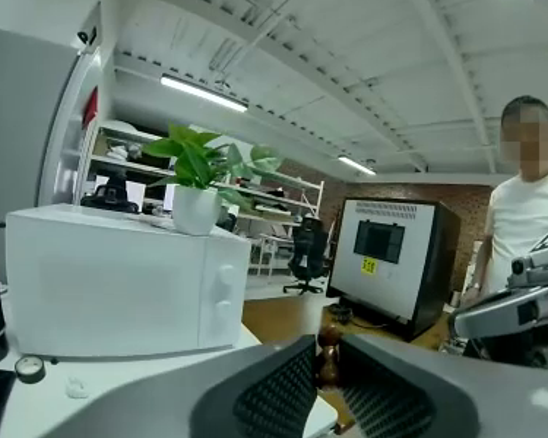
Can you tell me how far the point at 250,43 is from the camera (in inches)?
73.10

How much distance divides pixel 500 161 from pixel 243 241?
424.2cm

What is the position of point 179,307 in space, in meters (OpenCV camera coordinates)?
(-0.187, 0.166, 0.402)

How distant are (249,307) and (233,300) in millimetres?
351

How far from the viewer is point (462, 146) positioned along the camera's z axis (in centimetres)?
267.7

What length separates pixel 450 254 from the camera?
27.39 inches

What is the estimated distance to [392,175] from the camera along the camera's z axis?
4.37 m

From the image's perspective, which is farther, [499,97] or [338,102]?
[338,102]

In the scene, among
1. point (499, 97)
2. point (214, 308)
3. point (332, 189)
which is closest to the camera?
point (214, 308)

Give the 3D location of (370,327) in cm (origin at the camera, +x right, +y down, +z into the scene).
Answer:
(33.6, 39.5, 68.5)

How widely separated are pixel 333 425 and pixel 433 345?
1.733ft

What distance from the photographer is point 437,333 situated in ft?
2.12

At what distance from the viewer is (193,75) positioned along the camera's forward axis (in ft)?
9.72

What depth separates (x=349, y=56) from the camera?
1960mm

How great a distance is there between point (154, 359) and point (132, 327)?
82mm

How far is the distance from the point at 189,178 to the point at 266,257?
135.12 inches

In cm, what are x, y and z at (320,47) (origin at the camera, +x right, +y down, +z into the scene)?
(41.4, -181.8, 197.6)

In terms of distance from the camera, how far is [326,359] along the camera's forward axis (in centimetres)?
10.2

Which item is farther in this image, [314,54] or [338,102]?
[338,102]

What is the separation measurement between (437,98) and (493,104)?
692mm

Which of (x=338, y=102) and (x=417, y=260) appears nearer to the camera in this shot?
(x=417, y=260)

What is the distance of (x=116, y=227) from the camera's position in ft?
1.14

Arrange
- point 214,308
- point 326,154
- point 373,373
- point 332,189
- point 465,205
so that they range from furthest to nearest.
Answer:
point 332,189
point 326,154
point 465,205
point 214,308
point 373,373
